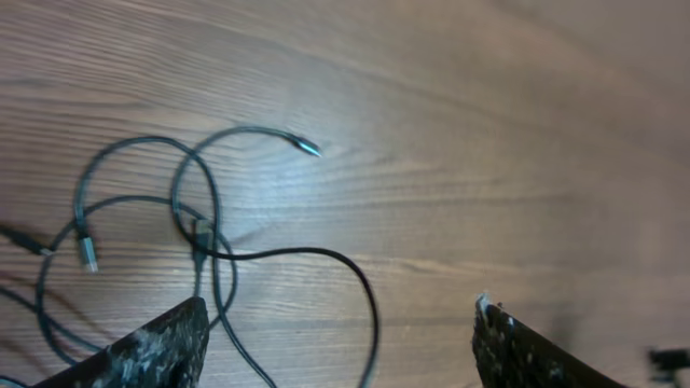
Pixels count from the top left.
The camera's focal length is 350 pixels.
Prompt: Is the point at (x=84, y=226) nearer to the camera than the point at (x=322, y=175), or the other way round?
Response: The point at (x=84, y=226)

Prompt: What depth does the camera see the point at (x=327, y=300) at?
Response: Around 38.3 cm

Prompt: The point at (x=231, y=299) and the point at (x=59, y=144): which one is nearer to the camera?
Response: The point at (x=59, y=144)

Prompt: More than 40 cm between the camera and the point at (x=36, y=45)? (yes/no)
Response: No

